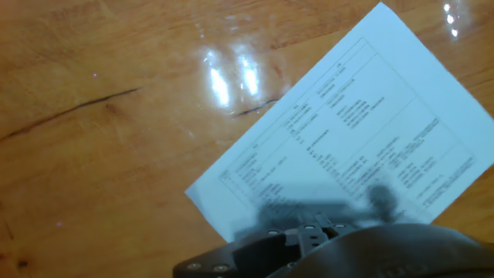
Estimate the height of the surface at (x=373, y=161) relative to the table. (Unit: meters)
0.000
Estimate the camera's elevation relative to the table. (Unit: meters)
0.378
